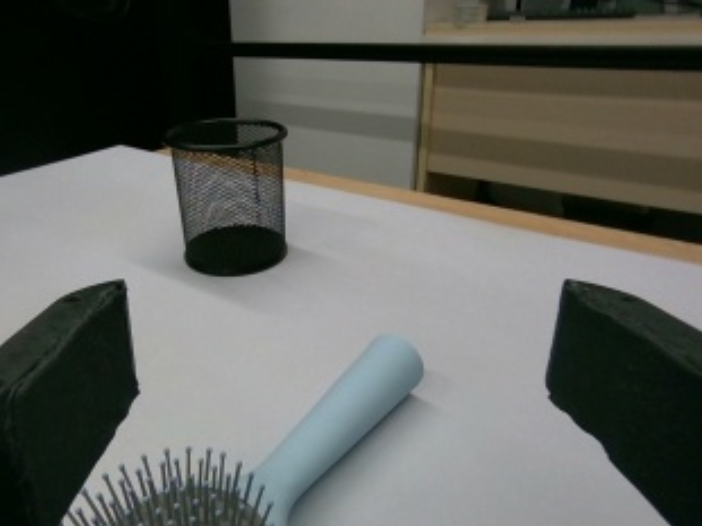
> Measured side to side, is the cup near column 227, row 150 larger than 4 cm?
yes
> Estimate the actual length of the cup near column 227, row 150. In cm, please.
At full length, the cup near column 227, row 150 measures close to 12.6 cm.
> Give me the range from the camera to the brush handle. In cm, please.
The brush handle sits 23.1 cm from the camera.
